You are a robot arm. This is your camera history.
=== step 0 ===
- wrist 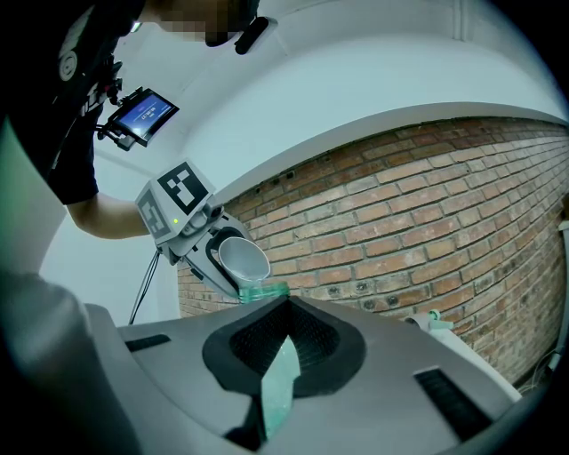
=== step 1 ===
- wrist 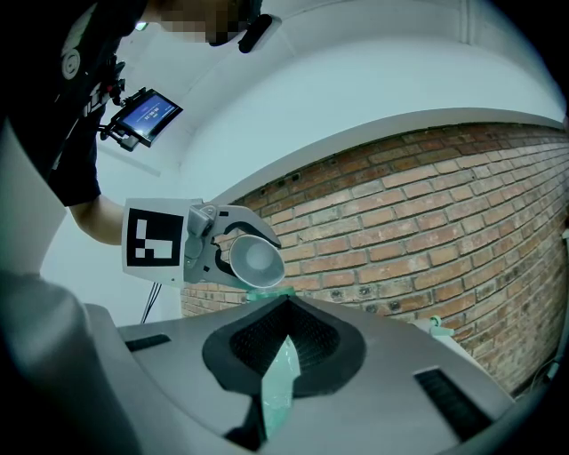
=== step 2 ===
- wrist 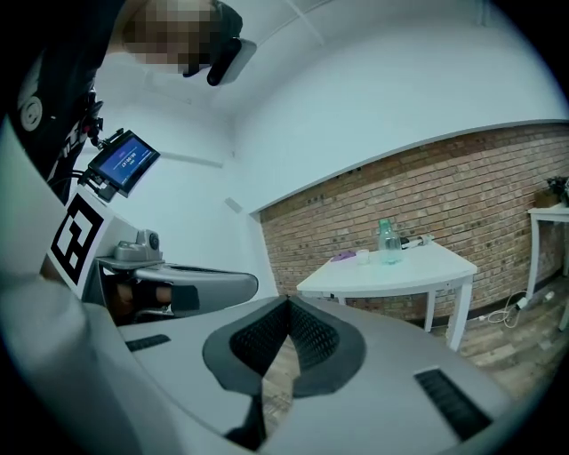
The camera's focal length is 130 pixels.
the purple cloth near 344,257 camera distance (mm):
1003
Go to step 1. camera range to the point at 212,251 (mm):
164
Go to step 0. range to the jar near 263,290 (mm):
148
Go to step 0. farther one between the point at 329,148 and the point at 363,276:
point at 329,148
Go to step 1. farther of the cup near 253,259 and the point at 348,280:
point at 348,280
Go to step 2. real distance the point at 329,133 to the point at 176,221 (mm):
1600
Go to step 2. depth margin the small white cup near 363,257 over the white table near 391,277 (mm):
244
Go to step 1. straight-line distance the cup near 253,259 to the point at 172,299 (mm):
1355
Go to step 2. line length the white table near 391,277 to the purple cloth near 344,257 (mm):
525
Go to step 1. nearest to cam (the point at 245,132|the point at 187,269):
point at 187,269
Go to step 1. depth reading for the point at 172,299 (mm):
904
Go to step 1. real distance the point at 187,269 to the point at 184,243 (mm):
54
